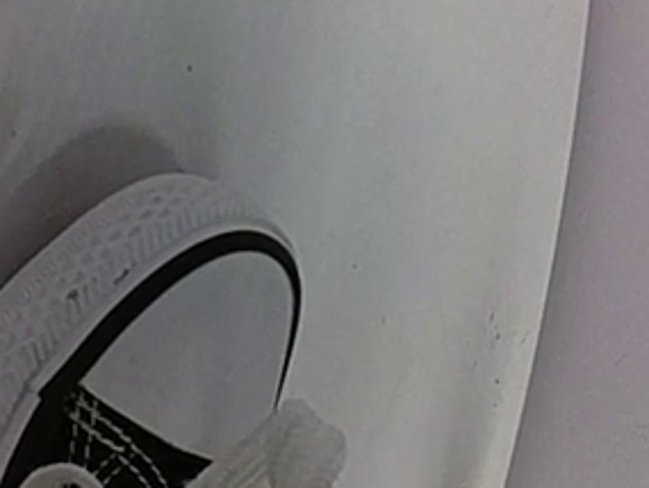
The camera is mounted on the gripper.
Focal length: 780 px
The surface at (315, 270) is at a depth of 26 cm.
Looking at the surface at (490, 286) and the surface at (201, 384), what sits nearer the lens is the surface at (201, 384).
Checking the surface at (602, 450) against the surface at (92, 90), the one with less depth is the surface at (92, 90).
